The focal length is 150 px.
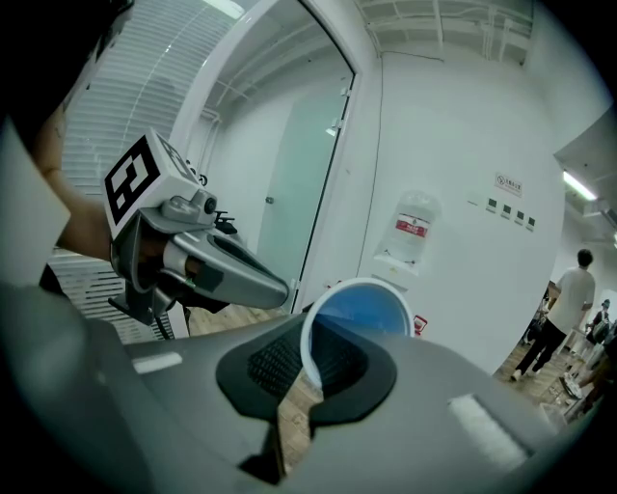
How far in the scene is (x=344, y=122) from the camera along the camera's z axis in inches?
36.63

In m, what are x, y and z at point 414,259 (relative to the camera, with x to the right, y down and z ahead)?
(0.659, 0.094, 0.808)

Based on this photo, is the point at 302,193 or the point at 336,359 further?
the point at 302,193

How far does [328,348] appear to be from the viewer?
85mm

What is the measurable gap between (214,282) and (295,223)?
1.192 meters

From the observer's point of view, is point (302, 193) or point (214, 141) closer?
point (302, 193)

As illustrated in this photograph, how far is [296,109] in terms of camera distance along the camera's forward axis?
1.325m

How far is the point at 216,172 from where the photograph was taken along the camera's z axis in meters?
2.704

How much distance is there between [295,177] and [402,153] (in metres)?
0.937

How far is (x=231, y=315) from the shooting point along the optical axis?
111.0cm

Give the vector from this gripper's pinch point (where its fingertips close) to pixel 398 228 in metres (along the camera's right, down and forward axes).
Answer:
(0.553, -0.152, 0.709)

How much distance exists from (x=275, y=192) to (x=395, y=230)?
1.207 metres

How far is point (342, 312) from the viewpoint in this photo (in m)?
0.123

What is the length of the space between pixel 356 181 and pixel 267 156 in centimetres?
124.1

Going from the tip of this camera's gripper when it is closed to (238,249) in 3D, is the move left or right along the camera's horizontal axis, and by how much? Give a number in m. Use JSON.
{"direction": "left", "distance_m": 0.073}

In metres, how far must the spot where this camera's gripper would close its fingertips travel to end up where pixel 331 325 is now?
0.029

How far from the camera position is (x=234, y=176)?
2.186 m

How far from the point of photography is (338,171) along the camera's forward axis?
1054mm

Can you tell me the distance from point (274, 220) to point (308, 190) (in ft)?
1.716

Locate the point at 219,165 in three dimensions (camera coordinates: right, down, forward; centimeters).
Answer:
(-195.6, -170.2, 262.6)

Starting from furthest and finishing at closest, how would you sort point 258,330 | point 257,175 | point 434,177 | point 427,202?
point 257,175 → point 434,177 → point 427,202 → point 258,330

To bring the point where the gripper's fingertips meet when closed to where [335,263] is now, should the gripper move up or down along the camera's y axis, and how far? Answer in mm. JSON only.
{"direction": "down", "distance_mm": 126}

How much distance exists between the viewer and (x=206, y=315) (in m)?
1.012

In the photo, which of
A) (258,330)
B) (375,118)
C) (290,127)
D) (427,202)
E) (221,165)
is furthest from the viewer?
(221,165)

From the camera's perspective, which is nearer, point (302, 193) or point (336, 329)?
point (336, 329)

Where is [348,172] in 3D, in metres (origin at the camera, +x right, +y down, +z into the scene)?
(0.329, -0.617, 1.152)

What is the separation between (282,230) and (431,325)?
1530 mm
